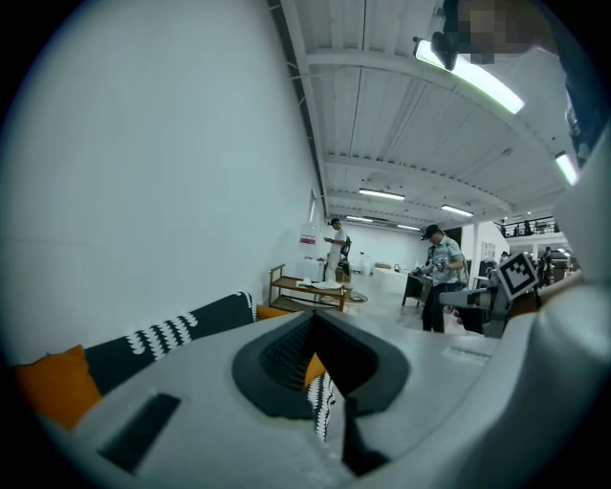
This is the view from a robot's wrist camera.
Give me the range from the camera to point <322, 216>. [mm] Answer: About 4530mm.
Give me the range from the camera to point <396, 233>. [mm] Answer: About 4268mm.
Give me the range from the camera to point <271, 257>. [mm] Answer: About 1405mm.
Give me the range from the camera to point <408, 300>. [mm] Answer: About 2881mm.
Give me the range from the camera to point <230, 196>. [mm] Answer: About 731mm.
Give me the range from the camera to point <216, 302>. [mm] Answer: About 687mm.
